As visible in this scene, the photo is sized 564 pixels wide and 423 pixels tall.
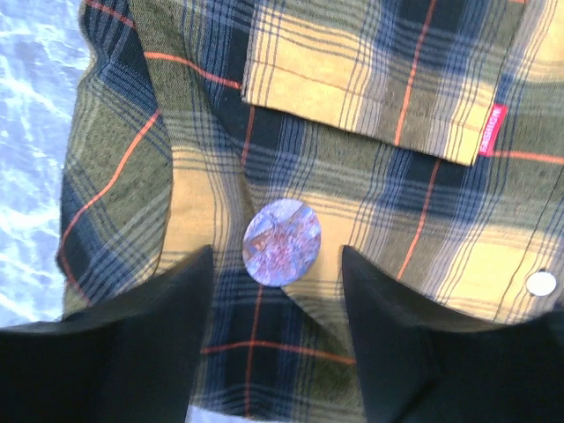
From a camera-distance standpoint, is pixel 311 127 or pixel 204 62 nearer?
pixel 204 62

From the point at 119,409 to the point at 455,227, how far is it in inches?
6.53

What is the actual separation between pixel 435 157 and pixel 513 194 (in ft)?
0.142

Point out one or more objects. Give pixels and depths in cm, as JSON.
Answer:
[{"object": "brooch", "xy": [282, 242], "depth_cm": 16.6}, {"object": "small red tag", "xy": [493, 131], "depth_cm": 17.1}]

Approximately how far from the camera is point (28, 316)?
193mm

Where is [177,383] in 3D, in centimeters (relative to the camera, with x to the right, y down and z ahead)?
(-3.1, 4.9, 9.7)

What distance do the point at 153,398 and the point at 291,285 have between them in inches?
3.96

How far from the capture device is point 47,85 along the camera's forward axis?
0.167m

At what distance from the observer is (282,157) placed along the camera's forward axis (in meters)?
0.154

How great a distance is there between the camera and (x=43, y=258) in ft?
0.611

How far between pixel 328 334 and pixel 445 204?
89 millimetres

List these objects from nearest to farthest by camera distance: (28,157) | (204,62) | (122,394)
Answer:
(122,394)
(204,62)
(28,157)

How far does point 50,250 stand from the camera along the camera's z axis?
186 millimetres

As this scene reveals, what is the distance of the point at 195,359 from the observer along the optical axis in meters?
0.115

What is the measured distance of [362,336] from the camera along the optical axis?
0.102 metres

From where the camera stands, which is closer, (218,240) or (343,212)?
(218,240)

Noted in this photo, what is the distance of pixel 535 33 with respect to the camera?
0.534 feet

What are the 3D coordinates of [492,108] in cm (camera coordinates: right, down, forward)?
(10.0, -4.9, 16.8)
